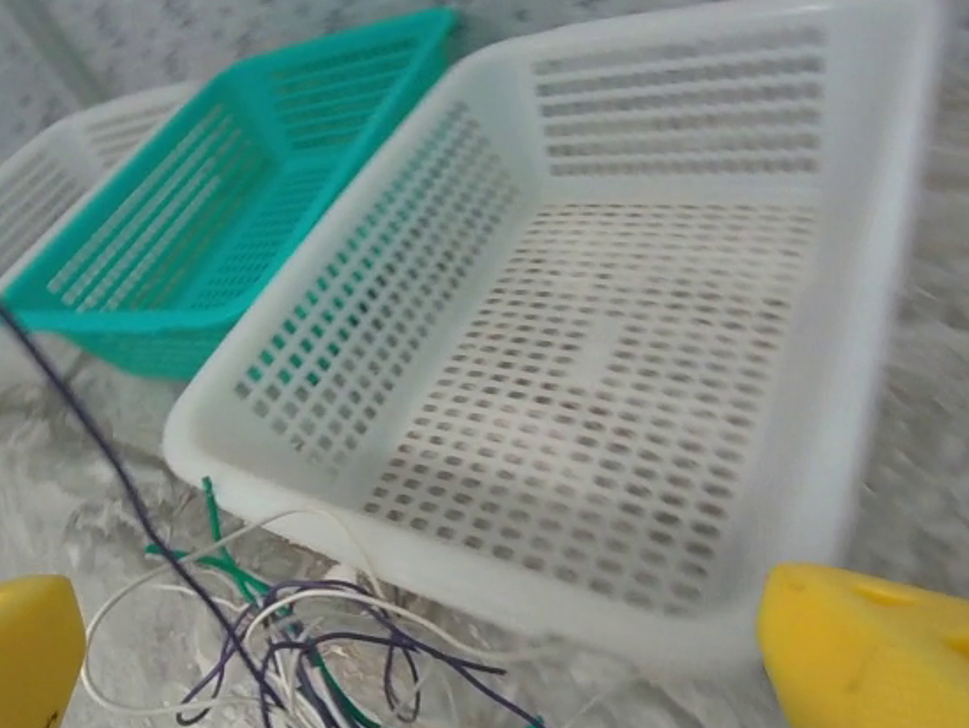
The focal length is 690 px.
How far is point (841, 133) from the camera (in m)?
0.36
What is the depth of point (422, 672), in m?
0.30
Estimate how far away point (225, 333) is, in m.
0.38
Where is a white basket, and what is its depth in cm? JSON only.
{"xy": [569, 354], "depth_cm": 37.9}
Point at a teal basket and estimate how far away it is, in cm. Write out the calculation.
Position in the image: (180, 239)
Edges: (83, 349), (387, 19)
Span in pixels = √((387 - 83)² + (349 - 19)²) = 449 px
True span ≈ 35.7 cm
Depth = focal length · true span / span in pixels = 690 · 35.7 / 449 = 54.9 cm
